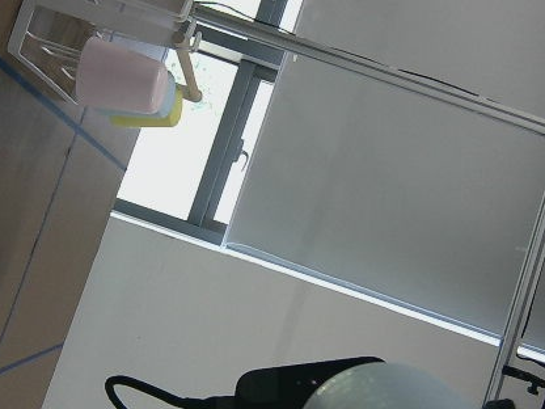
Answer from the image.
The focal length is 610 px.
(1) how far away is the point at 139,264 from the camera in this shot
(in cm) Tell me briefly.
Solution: The depth of the point at 139,264 is 241.4 cm.
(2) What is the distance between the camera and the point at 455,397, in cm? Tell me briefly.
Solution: The camera is separated from the point at 455,397 by 20.4 cm.
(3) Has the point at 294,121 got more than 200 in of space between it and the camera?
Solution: nope
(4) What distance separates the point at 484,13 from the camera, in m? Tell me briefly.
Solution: Relative to the camera, the point at 484,13 sits at a depth of 2.589 m.
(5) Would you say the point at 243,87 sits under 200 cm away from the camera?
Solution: nope
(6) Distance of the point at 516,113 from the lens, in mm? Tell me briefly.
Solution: Seen from the camera, the point at 516,113 lies at a depth of 1353 mm.
